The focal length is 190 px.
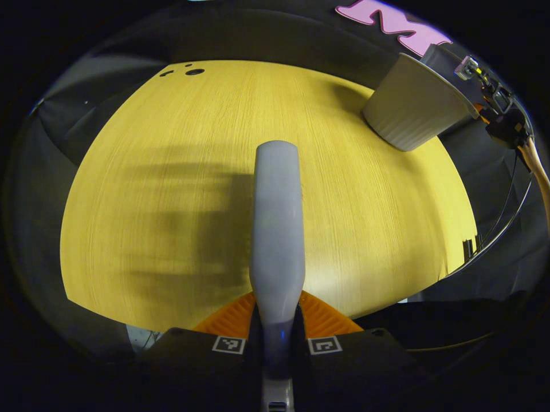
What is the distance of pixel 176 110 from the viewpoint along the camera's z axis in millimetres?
215

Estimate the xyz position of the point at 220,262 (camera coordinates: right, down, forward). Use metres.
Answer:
(-0.053, 0.061, 0.164)

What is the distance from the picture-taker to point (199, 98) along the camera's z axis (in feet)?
0.759

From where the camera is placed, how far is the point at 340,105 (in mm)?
294

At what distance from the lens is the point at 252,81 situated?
27.0cm

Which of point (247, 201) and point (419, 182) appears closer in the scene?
point (247, 201)

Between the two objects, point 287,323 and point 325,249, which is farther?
point 325,249

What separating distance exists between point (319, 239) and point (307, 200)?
5.2 centimetres

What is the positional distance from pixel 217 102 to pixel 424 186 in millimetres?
410

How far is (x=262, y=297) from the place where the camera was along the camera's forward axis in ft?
0.303

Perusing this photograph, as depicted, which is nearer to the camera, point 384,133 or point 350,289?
point 350,289

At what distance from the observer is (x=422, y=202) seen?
10.06 inches

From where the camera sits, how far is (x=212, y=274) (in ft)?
0.518

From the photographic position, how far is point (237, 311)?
0.099 meters

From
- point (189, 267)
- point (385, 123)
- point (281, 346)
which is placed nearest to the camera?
point (281, 346)

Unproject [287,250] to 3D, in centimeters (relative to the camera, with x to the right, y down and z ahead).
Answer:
(0.7, 2.8, 10.0)

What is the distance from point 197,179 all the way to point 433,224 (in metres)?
0.392

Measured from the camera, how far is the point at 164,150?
7.50 inches

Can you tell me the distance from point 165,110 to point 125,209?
18.1 cm

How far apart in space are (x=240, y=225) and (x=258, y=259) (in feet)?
0.279

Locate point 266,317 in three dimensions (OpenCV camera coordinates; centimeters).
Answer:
(-0.5, 7.4, 8.8)

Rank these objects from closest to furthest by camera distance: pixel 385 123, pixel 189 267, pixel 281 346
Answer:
pixel 281 346 → pixel 189 267 → pixel 385 123
